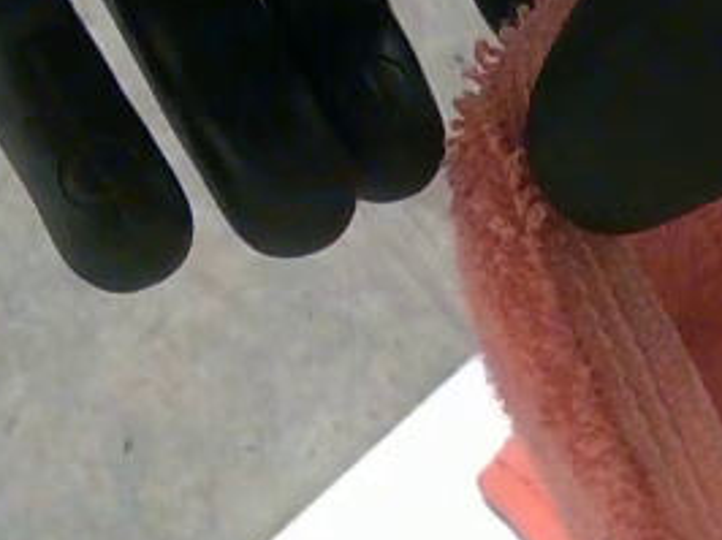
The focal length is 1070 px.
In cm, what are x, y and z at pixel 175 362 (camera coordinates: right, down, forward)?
(-10.9, 5.4, 63.6)

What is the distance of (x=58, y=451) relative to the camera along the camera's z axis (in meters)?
0.62

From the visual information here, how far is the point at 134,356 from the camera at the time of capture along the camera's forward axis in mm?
631

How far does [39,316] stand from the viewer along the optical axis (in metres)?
0.62

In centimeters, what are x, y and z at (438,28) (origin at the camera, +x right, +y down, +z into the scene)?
(5.0, -15.4, 67.6)

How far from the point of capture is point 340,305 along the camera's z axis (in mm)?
659

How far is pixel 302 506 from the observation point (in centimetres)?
65.1

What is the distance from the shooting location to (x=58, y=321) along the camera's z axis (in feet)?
2.04

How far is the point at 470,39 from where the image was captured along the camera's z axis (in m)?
0.68

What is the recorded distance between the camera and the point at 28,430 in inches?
24.31

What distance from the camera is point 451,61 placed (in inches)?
26.72

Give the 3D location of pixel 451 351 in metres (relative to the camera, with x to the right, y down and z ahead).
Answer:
(0.058, 0.051, 0.674)
